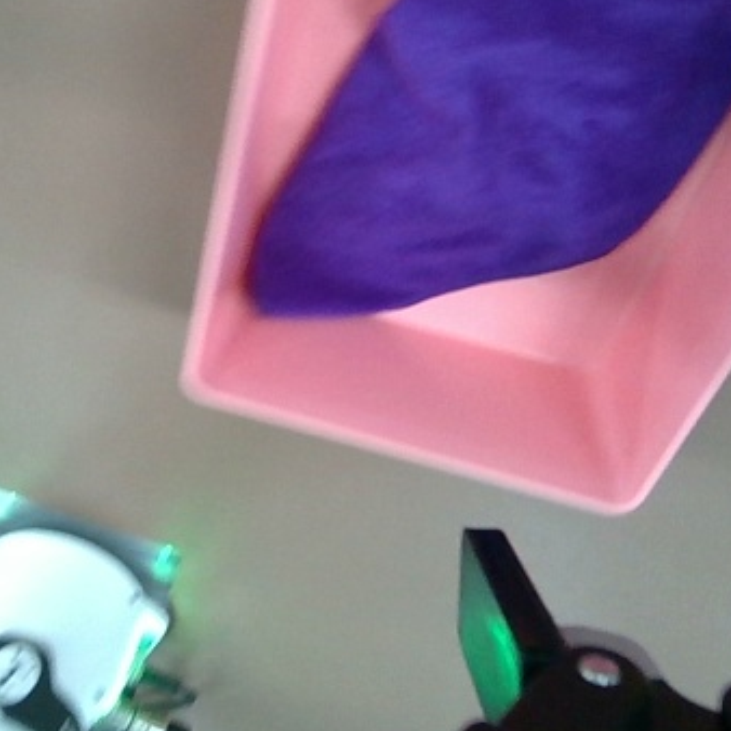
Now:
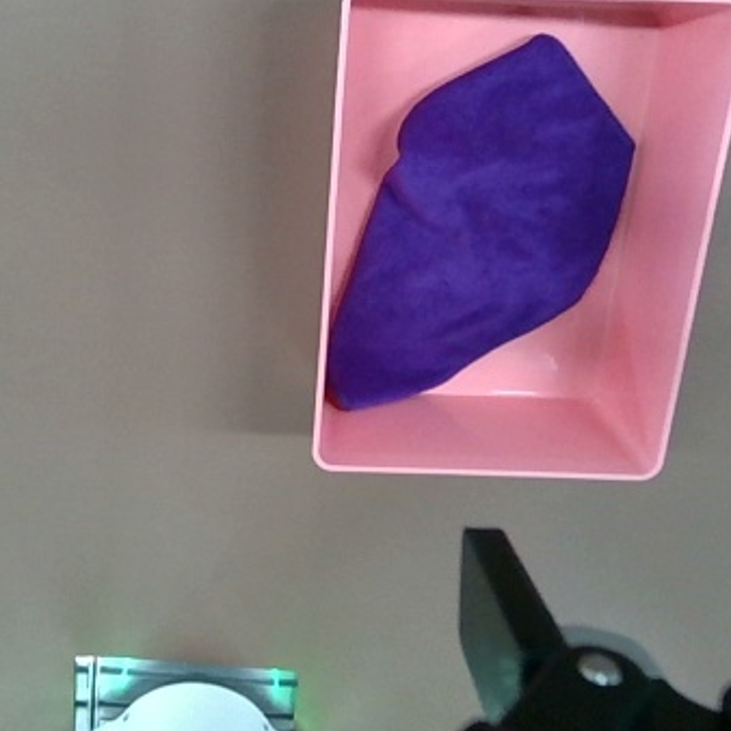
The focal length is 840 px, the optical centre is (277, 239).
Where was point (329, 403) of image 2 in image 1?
[240, 305]
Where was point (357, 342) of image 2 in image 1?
[298, 236]
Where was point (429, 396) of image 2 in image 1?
[379, 322]
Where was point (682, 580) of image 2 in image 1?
[641, 586]
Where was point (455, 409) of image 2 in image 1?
[406, 347]
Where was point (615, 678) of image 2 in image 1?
on the gripper
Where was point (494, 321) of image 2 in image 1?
[485, 251]
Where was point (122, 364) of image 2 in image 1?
[8, 189]
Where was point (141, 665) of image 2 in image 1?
[19, 500]
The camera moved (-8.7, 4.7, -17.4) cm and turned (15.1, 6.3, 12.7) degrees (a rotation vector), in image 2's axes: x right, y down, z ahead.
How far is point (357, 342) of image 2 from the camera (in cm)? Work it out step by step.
Same point in image 1: (298, 236)
Lens distortion: small
With the camera's turn undone = (298, 236) rotated by (-15.1, -6.3, -12.7) degrees = (229, 467)
Parallax in x = 229 − 357 = -128 px
Pixels from centre = 229 − 277 = -48 px
Depth = (focal length × move right − pixels from centre × move ahead) ÷ parallax = (840 × (-8.7) − (-48) × (-17.4)) ÷ (-128) = (-7308 − 835.2) ÷ (-128) = -8143.2 ÷ (-128) = 63.6 cm
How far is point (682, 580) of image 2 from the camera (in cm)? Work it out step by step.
Same point in image 1: (641, 586)
Lens distortion: small
With the camera's turn undone = (641, 586) rotated by (-15.1, -6.3, -12.7) degrees = (677, 762)
Parallax in y = 762 − 580 = 182 px
Pixels from centre = 762 − 239 = 523 px
Depth = (focal length × move down − pixels from centre × move ahead) ÷ parallax = (840 × 4.7 − 523 × (-17.4)) ÷ 182 = (3948 − (-9100.2)) ÷ 182 = 13048.2 ÷ 182 = 71.7 cm
